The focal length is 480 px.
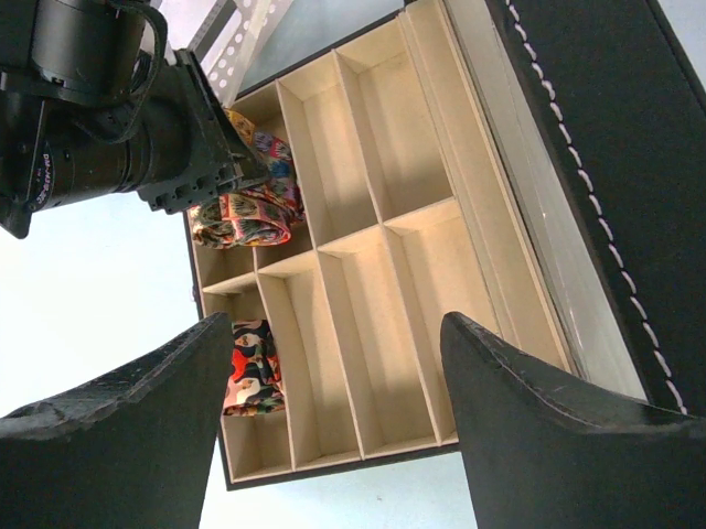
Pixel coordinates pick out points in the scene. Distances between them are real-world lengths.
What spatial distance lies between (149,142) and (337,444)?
0.894ft

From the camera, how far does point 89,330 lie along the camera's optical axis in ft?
1.733

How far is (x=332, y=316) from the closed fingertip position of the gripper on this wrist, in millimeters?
233

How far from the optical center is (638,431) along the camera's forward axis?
56mm

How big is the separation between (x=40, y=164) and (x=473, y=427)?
22.2cm

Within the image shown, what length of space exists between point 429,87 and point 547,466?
333 millimetres

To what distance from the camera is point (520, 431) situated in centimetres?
8.6

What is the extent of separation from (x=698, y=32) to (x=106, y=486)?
1.443 ft

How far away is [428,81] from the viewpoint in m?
0.364

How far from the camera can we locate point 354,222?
0.420 m

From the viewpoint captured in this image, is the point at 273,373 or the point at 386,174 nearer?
the point at 273,373

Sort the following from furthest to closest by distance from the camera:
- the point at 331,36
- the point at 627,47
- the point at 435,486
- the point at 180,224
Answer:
the point at 180,224 > the point at 331,36 > the point at 435,486 > the point at 627,47

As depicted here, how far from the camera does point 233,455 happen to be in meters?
0.390

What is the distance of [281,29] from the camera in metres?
0.489

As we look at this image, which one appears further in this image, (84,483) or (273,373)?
(273,373)

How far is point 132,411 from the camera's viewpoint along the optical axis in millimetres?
79

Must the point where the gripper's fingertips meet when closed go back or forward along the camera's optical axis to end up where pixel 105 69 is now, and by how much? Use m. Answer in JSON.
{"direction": "forward", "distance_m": 0.063}

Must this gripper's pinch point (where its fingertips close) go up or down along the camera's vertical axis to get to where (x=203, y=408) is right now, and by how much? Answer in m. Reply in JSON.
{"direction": "down", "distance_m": 0.018}

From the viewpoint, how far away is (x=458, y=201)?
1.131 feet

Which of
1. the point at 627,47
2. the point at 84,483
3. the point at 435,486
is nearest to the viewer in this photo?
the point at 84,483

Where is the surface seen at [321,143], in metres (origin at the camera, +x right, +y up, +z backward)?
(-0.030, 0.113, -0.445)

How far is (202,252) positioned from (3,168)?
225mm

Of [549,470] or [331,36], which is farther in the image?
[331,36]

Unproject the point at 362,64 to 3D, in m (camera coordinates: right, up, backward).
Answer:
(0.008, 0.180, -0.426)

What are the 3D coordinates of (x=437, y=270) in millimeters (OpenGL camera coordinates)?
(67, -5, -384)

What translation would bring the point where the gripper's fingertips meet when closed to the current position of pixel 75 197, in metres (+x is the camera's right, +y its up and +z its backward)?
(-0.140, 0.053, -0.093)

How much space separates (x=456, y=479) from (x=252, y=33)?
47.1cm
